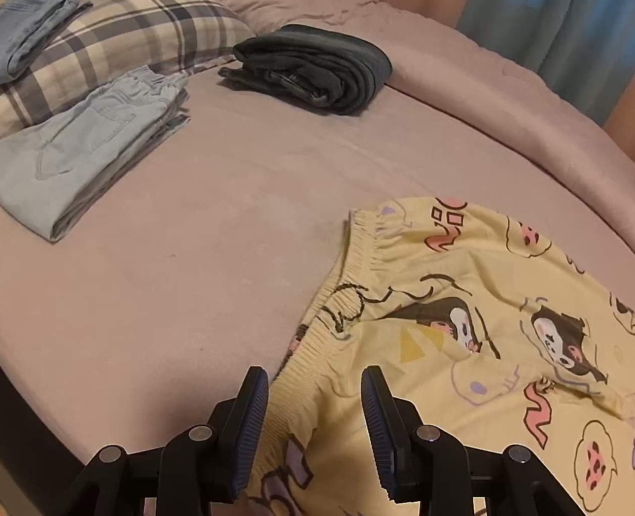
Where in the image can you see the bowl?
not in the image

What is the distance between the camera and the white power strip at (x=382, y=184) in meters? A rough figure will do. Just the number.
no white power strip in view

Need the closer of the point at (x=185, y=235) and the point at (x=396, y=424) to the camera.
point at (x=396, y=424)

